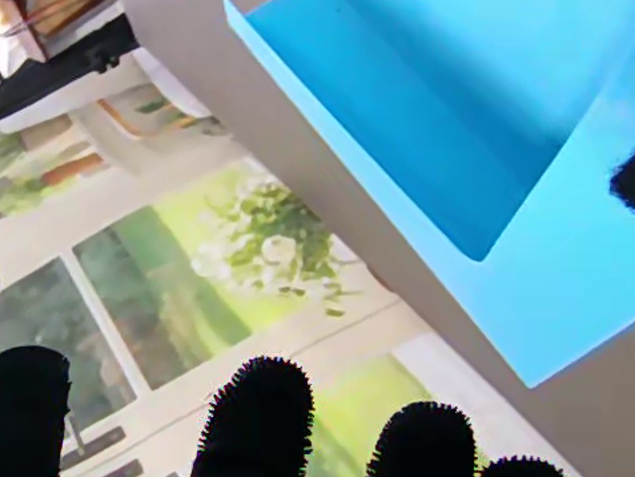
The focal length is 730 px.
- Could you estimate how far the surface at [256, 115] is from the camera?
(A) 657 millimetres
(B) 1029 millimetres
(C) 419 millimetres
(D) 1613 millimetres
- A
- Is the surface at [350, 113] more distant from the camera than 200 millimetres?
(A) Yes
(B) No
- A
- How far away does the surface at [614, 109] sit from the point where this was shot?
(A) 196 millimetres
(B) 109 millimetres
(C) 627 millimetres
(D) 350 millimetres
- A
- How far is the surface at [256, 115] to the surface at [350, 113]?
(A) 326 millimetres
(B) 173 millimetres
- A
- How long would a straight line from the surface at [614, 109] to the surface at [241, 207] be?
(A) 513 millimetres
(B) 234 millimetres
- A
